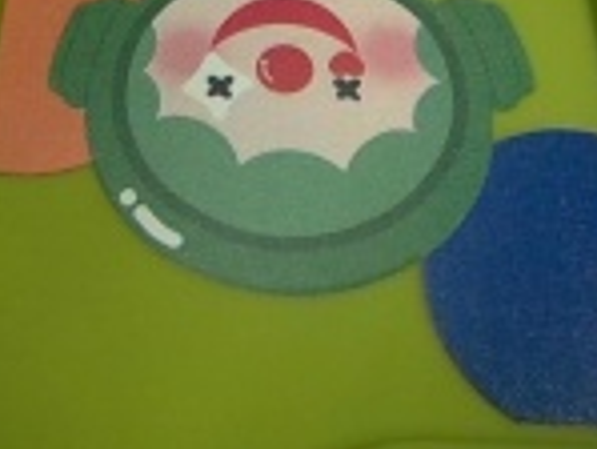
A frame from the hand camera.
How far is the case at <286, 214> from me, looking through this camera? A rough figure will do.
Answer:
Approx. 0.08m.
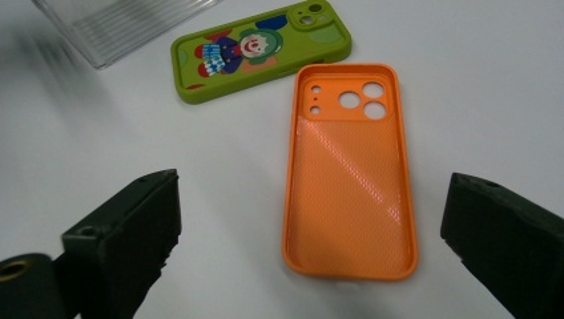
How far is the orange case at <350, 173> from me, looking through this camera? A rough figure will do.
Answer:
Approx. 0.19m.
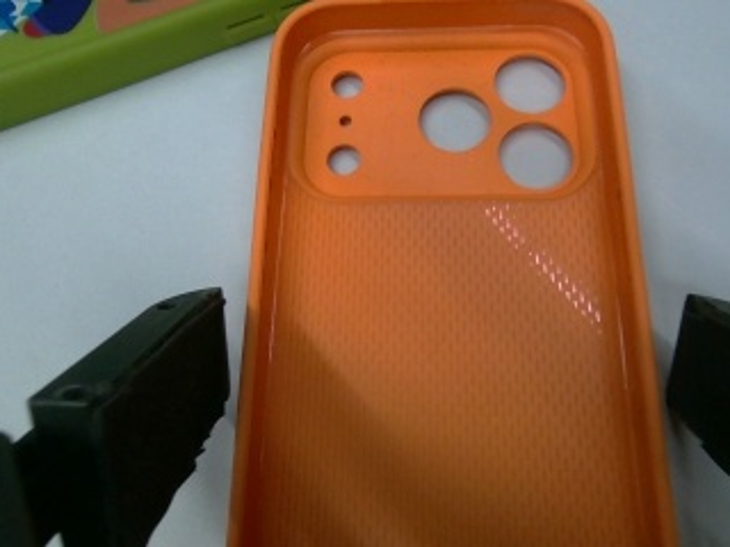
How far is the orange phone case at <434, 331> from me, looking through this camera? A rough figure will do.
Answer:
Approx. 0.10m.
